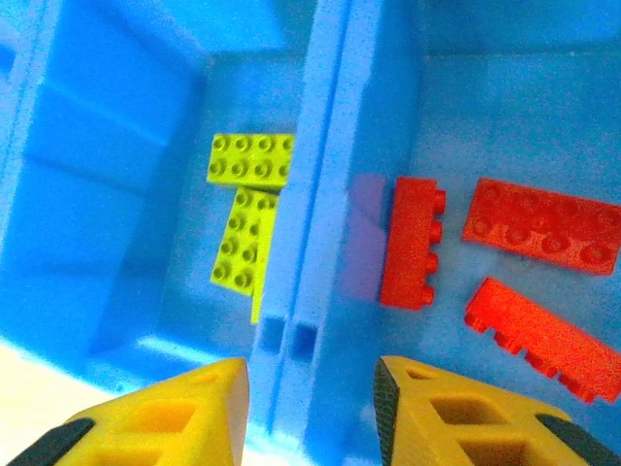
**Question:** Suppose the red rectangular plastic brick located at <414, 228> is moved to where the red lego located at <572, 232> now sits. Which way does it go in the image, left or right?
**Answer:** right

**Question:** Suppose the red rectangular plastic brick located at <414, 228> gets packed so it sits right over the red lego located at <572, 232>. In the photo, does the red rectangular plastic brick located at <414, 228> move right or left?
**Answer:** right

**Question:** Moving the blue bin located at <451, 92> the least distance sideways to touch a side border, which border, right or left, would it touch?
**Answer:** right

